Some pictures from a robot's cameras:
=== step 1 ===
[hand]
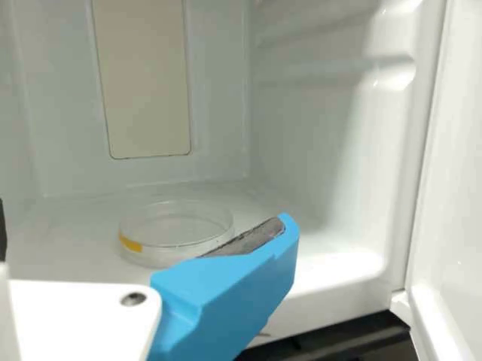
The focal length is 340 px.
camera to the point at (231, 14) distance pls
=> I'd estimate 40.9 centimetres.
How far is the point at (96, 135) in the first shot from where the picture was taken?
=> Maybe 40.6 centimetres.
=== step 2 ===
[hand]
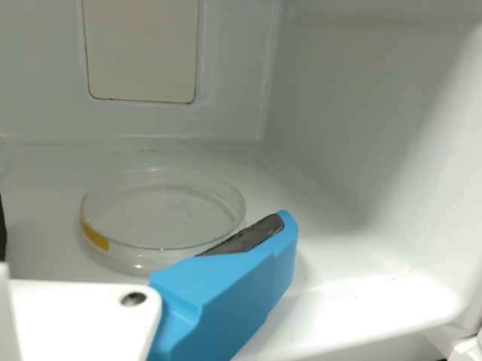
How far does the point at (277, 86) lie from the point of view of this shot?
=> 35.4 centimetres, roughly.
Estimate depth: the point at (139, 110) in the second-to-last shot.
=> About 41.4 centimetres.
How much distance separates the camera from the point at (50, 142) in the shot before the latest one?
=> About 39.4 centimetres.
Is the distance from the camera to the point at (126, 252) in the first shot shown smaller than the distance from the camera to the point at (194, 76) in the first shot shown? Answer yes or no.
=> Yes.
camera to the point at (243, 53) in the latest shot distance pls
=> That's 34.5 centimetres.
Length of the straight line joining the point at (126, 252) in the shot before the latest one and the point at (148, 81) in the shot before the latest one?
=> Close to 22.4 centimetres.
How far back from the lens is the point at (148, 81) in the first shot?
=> Looks like 40.7 centimetres.
